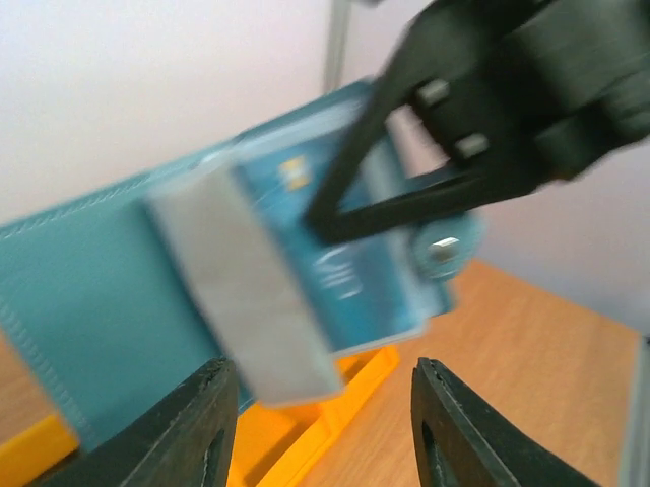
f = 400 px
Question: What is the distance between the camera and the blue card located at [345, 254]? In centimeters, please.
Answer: 15.6

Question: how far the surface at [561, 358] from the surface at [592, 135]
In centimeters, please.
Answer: 54.8

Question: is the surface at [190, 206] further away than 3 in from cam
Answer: Yes

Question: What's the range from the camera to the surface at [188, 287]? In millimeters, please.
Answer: 152

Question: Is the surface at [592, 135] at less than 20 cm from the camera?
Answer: Yes

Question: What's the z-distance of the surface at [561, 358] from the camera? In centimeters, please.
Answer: 55.1

